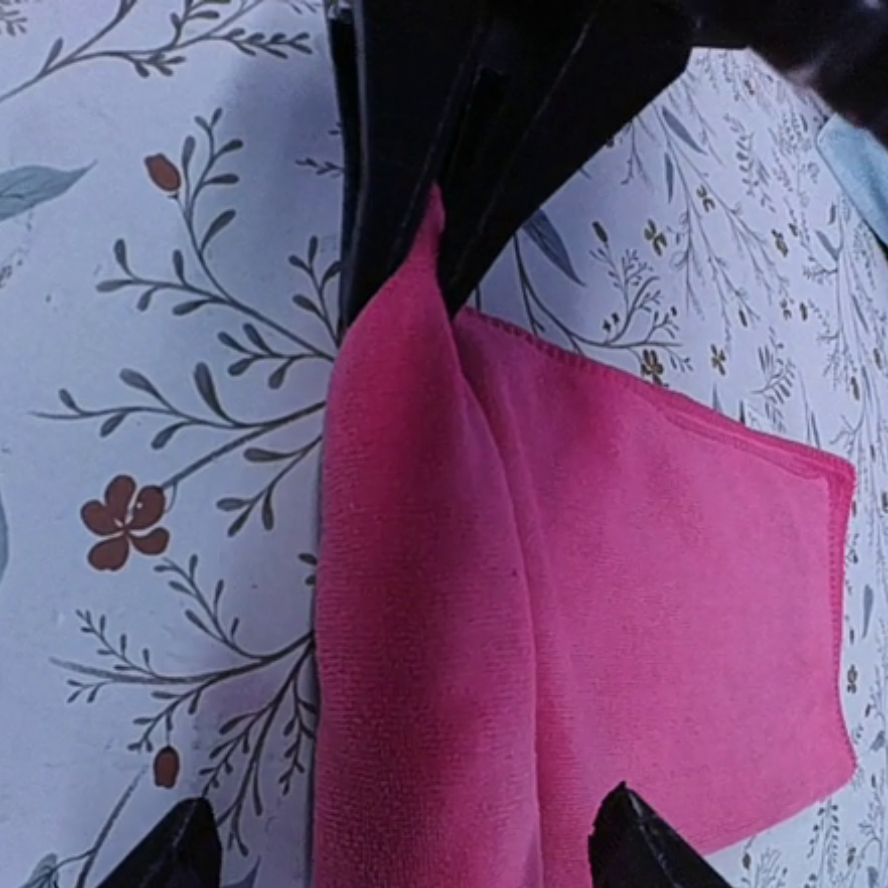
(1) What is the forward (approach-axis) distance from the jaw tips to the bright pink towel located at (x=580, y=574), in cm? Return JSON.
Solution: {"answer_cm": 8.6}
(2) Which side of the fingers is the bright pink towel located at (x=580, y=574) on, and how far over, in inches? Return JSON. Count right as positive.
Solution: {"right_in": 1.9}
